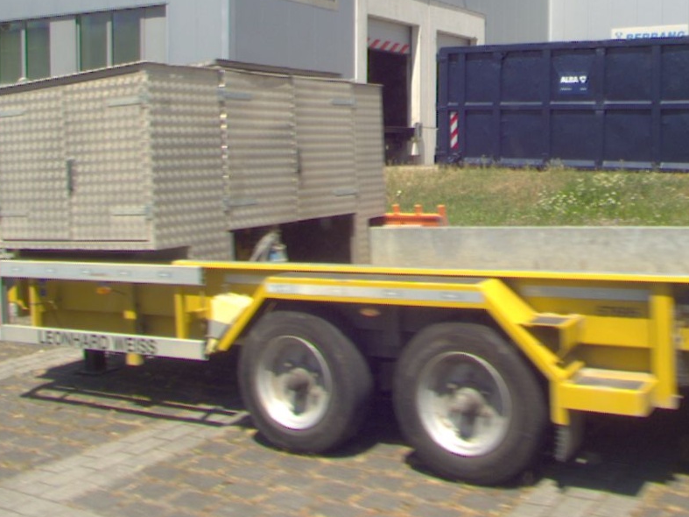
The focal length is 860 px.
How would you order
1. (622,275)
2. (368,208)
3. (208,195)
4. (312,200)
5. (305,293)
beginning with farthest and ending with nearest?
(368,208) > (312,200) > (622,275) > (208,195) > (305,293)

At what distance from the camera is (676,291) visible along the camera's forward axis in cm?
515

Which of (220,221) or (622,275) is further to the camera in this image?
(622,275)

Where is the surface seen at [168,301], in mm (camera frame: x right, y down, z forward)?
(-1017, 236, 5271)

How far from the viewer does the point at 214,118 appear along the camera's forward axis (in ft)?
17.6

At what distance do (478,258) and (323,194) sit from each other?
124 centimetres

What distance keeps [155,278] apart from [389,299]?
155 centimetres

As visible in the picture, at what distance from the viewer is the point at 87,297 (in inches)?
222

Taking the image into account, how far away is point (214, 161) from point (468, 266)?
2.14 m

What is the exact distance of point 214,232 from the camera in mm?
5397

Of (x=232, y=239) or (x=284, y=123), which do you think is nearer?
(x=232, y=239)

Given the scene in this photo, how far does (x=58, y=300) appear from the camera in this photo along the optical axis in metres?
5.84

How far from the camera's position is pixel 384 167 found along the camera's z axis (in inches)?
276

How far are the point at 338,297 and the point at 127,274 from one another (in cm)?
151

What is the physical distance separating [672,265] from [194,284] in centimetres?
309

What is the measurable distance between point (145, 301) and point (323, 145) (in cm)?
173

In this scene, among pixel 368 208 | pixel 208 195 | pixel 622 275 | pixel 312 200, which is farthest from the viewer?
pixel 368 208

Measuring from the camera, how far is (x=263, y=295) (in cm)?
459

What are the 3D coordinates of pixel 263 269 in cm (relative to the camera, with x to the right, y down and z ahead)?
(-54, 6, 595)

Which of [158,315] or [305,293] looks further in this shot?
[158,315]

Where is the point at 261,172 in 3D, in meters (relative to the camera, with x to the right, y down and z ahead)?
(-0.54, -0.55, 5.77)

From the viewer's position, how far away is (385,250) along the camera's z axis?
689 centimetres

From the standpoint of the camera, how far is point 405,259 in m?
6.76
